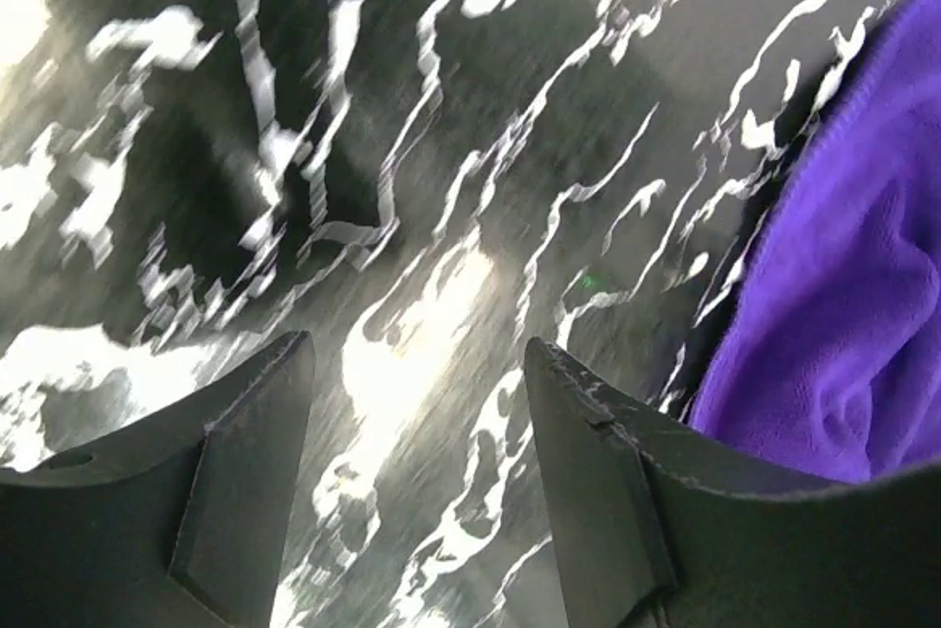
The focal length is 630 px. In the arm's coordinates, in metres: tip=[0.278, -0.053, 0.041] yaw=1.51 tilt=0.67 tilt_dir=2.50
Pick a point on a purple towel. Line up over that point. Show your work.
Purple towel: pixel (820, 383)
Spot straight below the gripper: (373, 311)
Offset right in the image ≈ 0.164 m
Offset up in the image ≈ -0.042 m
Image right, in the arm's axes = (cos(yaw), sin(yaw)) = (cos(1.51), sin(1.51)) = (0.061, 0.998)
Image up, in the arm's axes = (-sin(yaw), cos(yaw)) = (-0.998, 0.061)
Move = offset right × image right + offset up × image up = 0.164 × (0.061, 0.998) + (-0.042) × (-0.998, 0.061) = (0.052, 0.161) m
Target = tip + move = (0.278, -0.053) + (0.052, 0.161) = (0.330, 0.108) m
Length of the move = √(0.052² + 0.161²) = 0.169 m
Lined up before moving (within 0.02 m)? 0.169 ≥ 0.02, so no
